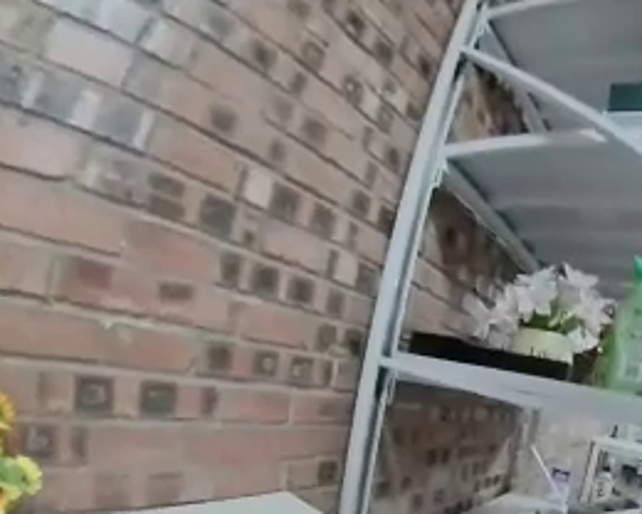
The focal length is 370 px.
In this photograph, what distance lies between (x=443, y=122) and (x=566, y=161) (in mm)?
257

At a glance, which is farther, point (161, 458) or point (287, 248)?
point (287, 248)

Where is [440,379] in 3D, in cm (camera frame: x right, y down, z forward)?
(17.4, 18.0, 52.6)

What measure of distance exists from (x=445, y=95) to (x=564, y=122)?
0.580 metres

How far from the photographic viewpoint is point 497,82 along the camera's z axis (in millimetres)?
1015

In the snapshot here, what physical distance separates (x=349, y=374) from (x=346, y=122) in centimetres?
44.3

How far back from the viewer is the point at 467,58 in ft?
2.540

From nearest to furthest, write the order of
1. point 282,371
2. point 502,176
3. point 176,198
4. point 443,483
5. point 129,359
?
point 129,359, point 176,198, point 282,371, point 502,176, point 443,483

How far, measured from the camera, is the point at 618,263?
85.3 centimetres

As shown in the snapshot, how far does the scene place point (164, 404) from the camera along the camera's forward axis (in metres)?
0.481

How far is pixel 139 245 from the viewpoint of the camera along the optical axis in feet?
1.596

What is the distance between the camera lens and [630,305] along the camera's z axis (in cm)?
43.3

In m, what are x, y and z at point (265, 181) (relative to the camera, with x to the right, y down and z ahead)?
(-0.081, -0.109, 0.595)

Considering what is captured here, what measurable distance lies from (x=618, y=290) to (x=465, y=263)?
66.0 cm

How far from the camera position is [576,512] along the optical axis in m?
0.642

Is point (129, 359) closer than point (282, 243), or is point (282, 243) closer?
point (129, 359)

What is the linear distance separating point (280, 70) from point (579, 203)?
619 millimetres

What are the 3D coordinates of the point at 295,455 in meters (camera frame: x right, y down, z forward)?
(-0.062, 0.322, 0.587)

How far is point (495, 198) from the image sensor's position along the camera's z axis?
2.768 feet

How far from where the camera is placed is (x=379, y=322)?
0.656 metres

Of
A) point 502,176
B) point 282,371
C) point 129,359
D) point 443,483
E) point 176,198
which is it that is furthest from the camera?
point 443,483

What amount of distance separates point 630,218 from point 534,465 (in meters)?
1.076
